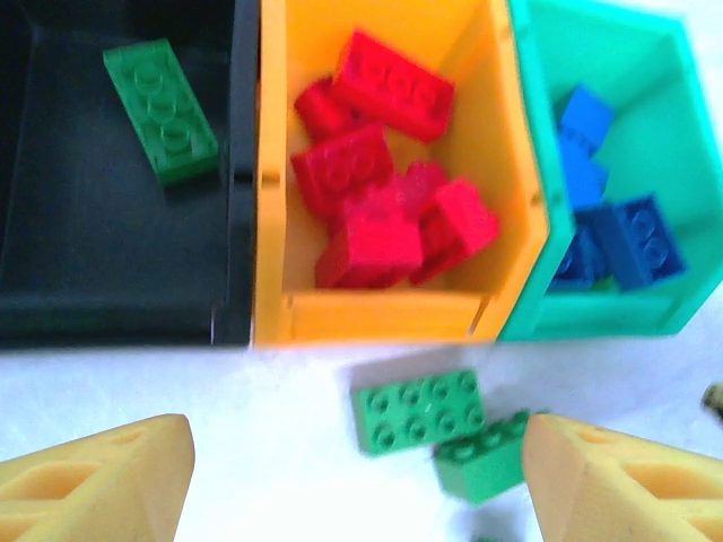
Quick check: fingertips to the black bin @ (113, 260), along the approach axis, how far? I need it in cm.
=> 12 centimeters
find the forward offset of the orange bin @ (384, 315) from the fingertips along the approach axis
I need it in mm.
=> 104 millimeters
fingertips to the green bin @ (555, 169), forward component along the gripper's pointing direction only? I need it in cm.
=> 13 centimeters
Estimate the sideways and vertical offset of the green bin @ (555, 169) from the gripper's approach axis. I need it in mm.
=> right by 89 millimeters; up by 27 millimeters
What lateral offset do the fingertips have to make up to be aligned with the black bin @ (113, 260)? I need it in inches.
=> left by 5 inches
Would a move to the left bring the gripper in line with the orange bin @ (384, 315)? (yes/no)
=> no
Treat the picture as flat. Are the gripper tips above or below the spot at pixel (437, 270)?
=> below
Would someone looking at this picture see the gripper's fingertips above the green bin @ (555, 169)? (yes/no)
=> no
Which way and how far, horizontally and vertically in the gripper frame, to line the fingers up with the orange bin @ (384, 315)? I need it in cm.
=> right by 1 centimeter and down by 3 centimeters
